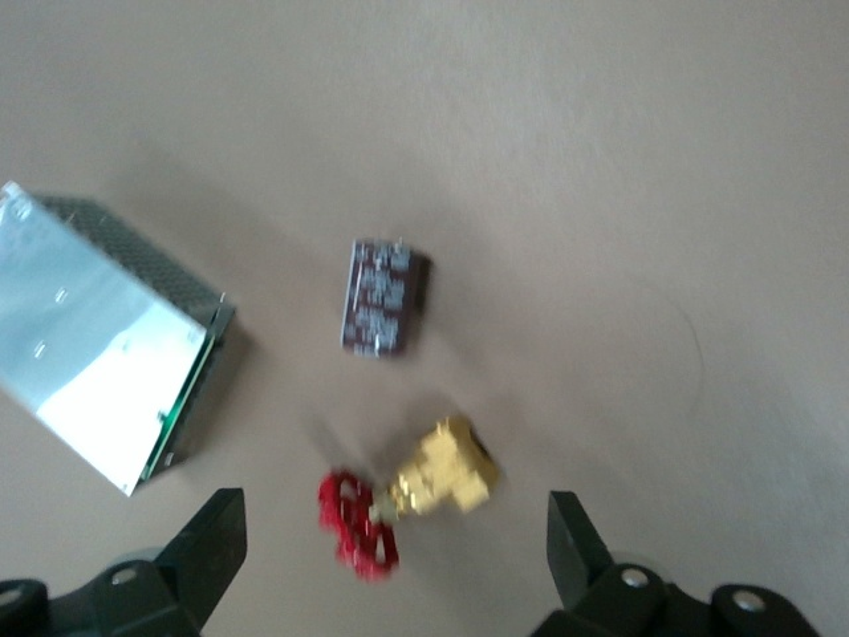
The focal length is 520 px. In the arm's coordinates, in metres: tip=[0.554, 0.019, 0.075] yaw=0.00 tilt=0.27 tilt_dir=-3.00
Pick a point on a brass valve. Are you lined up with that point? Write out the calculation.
Brass valve: pixel (445, 471)
Where the gripper would land: (439, 454)
Error right in the image ≈ 0.002 m
Error up in the image ≈ -0.008 m
Image right, in the arm's axes = (cos(yaw), sin(yaw)) = (cos(0.00), sin(0.00)) = (1.000, 0.000)
Image up, in the arm's axes = (-sin(yaw), cos(yaw)) = (0.000, 1.000)
Move = error right × image right + error up × image up = 0.002 × (1.000, 0.000) + (-0.008) × (0.000, 1.000) = (0.002, -0.008) m
Target = tip + move = (0.554, 0.019) + (0.002, -0.008) = (0.556, 0.011) m
Distance to move = √(0.002² + (-0.008)²) = 0.008 m
Lined up (within 0.02 m)? 0.008 < 0.02, so yes
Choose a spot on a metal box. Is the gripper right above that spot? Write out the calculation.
Metal box: pixel (100, 365)
Where the gripper would land: (439, 454)
Error right in the image ≈ -0.163 m
Error up in the image ≈ 0.035 m
Image right, in the arm's axes = (cos(yaw), sin(yaw)) = (cos(0.00), sin(0.00)) = (1.000, 0.000)
Image up, in the arm's axes = (-sin(yaw), cos(yaw)) = (0.000, 1.000)
Move = error right × image right + error up × image up = -0.163 × (1.000, 0.000) + 0.035 × (0.000, 1.000) = (-0.163, 0.035) m
Target = tip + move = (0.554, 0.019) + (-0.163, 0.035) = (0.391, 0.054) m
Distance to move = √((-0.163)² + 0.035²) = 0.167 m
Lined up (within 0.02 m)? 0.167 ≥ 0.02, so no
